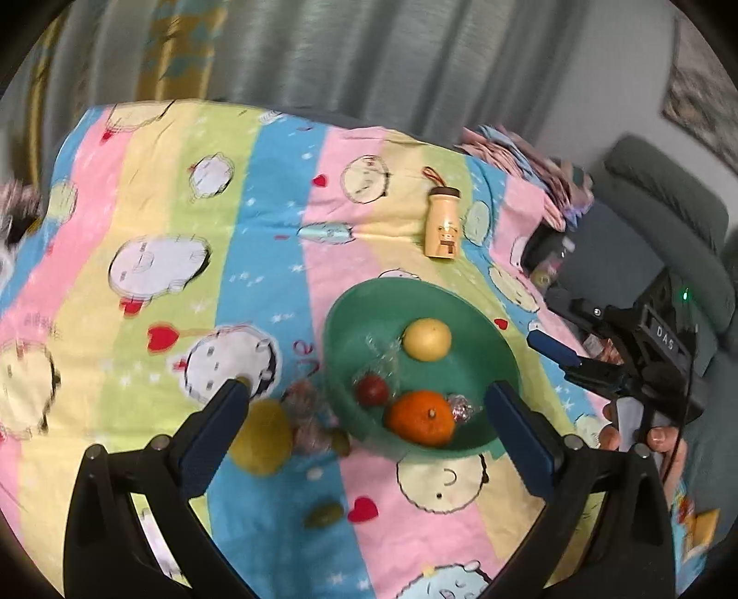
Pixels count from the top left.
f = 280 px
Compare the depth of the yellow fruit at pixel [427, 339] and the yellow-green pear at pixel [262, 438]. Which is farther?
The yellow fruit.
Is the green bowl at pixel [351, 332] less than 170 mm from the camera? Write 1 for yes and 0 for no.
0
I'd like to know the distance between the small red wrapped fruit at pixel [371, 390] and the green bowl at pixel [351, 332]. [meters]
About 0.074 m.
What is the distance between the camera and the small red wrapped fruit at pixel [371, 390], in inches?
About 10.4 in.
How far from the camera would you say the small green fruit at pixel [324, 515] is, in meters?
About 0.174 m.
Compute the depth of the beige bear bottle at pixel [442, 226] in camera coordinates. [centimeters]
About 50.6 cm.
